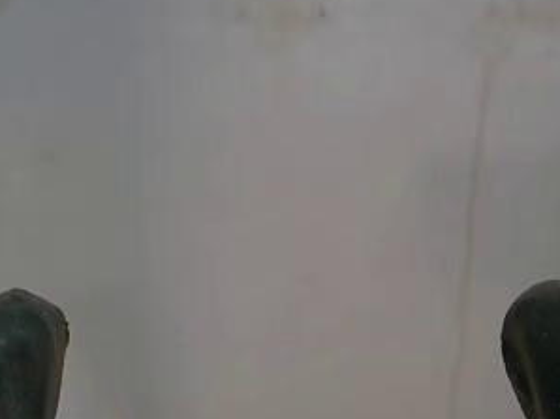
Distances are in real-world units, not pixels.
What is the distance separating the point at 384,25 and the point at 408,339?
36.3cm

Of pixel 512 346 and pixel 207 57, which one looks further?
pixel 207 57

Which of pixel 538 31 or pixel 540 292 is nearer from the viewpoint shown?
pixel 540 292

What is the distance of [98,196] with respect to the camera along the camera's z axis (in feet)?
2.75

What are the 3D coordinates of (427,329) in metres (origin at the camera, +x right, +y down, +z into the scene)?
(0.175, 0.143, 0.919)

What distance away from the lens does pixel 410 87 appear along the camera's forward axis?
0.83m

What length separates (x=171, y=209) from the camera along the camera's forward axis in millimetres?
848

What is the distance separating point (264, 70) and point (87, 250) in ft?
0.92

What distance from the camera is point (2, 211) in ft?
2.75

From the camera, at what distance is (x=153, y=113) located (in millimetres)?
817

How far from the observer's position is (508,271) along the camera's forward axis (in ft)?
2.96

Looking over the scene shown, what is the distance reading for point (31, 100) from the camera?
0.81 metres

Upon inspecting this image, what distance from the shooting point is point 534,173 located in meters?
0.87

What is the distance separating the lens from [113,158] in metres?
0.83

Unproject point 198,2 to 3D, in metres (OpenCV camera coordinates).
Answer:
(-0.083, -0.207, 0.788)

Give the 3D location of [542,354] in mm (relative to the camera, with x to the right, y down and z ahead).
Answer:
(31, 17, 91)

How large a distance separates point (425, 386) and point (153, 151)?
0.44 metres

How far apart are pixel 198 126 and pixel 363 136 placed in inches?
6.98

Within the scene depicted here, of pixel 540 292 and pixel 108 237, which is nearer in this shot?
pixel 540 292

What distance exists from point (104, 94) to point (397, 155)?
1.048 ft

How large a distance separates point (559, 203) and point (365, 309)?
0.25 m
